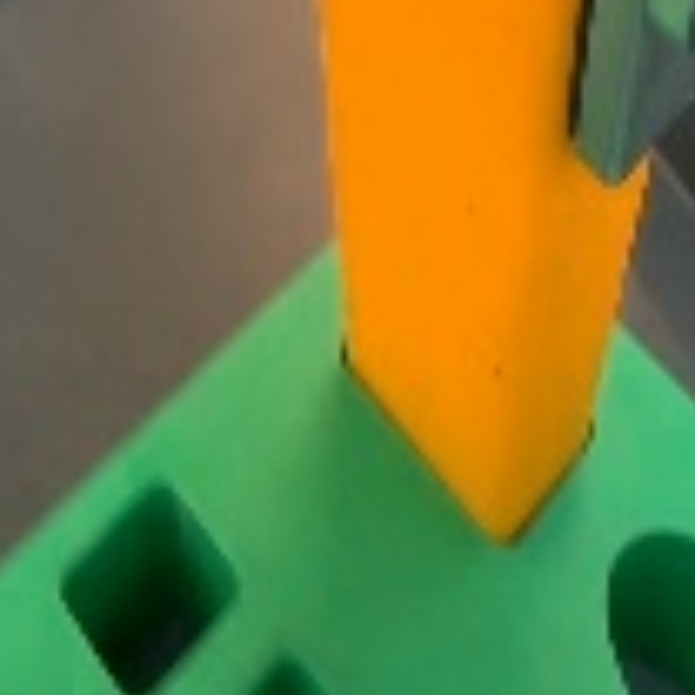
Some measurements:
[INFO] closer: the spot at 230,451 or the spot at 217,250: The spot at 230,451.
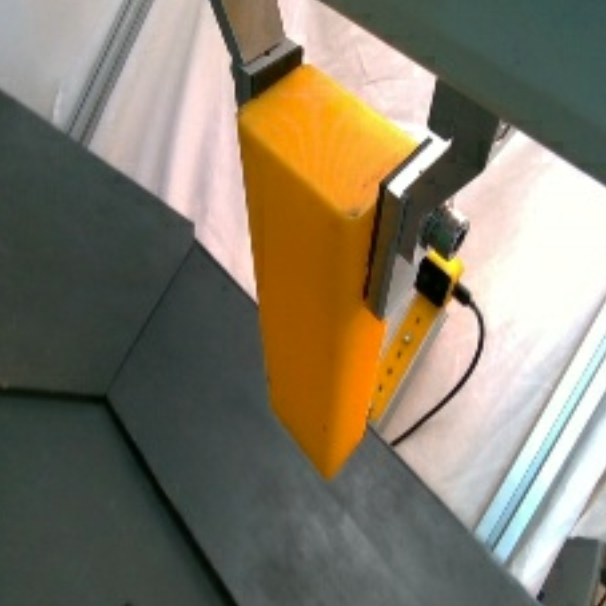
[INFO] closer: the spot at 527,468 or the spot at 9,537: The spot at 9,537.
